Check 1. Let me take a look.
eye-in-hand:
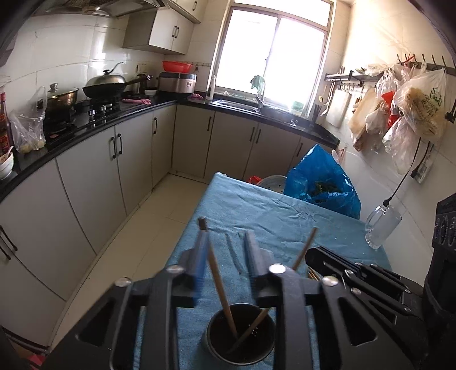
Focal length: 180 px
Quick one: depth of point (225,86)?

1.77 m.

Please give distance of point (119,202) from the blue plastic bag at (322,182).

I get 1.22 m.

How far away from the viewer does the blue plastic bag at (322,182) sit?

0.81 m or so.

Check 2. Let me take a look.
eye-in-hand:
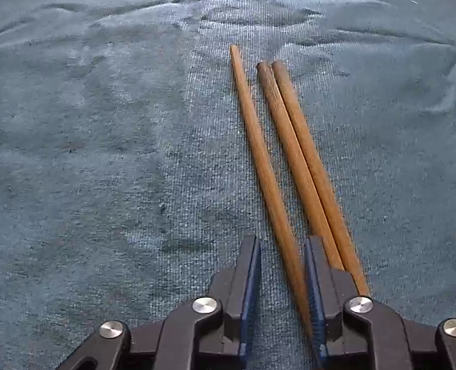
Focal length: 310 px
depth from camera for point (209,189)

About 0.14 m.

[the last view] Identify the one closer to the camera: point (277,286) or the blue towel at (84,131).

I'd say point (277,286).

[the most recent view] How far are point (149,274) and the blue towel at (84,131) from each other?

~0.08 m

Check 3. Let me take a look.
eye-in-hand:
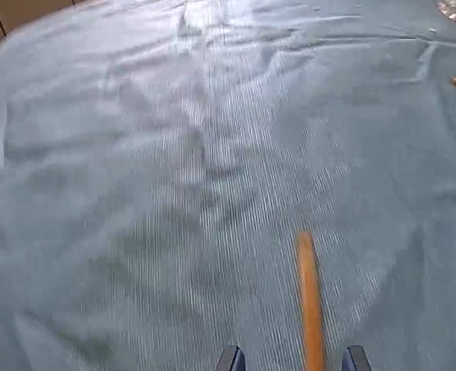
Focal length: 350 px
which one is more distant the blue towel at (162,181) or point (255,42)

Point (255,42) is the farther one.

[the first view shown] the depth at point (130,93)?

It's 1.23 m away.

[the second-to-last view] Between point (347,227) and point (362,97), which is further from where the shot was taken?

Point (362,97), by depth.

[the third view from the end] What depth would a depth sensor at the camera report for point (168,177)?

Point (168,177) sits about 1.72 m away.

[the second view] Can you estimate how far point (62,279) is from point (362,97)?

I'd say 0.18 m.

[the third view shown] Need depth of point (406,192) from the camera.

The camera is 0.17 m from point (406,192).

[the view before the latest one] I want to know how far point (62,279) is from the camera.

0.12 m, roughly.

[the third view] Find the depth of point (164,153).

0.21 m.

